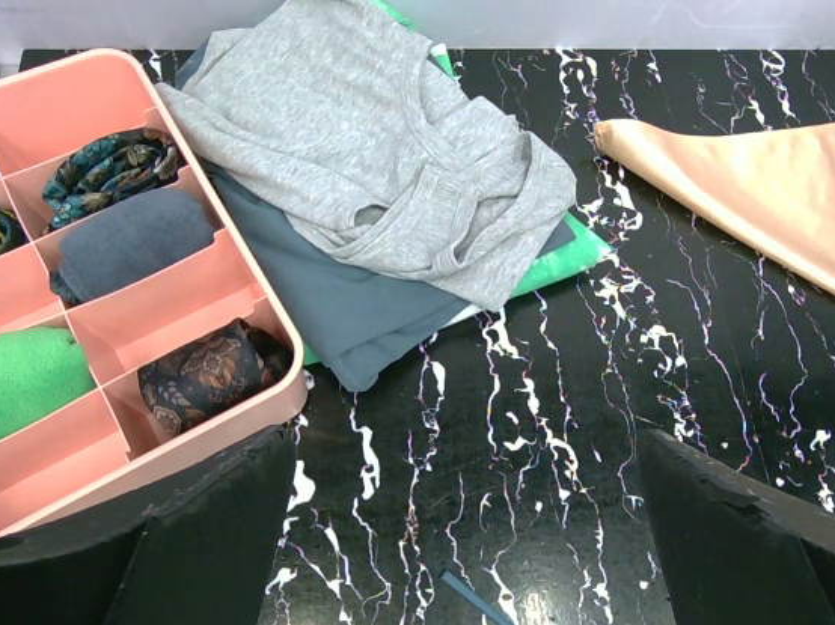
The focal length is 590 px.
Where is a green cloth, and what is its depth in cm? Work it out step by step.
Pixel: (41, 369)
Endpoints: (6, 333), (47, 415)
Size in the image = √((47 − 6)² + (415 − 333)²) = 92 px
True size ≈ 5.5 cm
Distance from the camera = focal length × true size / size in the image = 590 × 5.5 / 92 = 35.3 cm
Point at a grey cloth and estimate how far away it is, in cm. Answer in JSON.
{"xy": [409, 179], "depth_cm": 44.5}
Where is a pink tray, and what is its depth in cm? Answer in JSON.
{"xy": [101, 448], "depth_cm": 40.1}
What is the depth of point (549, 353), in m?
0.47
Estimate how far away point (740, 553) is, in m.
0.10
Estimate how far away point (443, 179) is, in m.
0.45
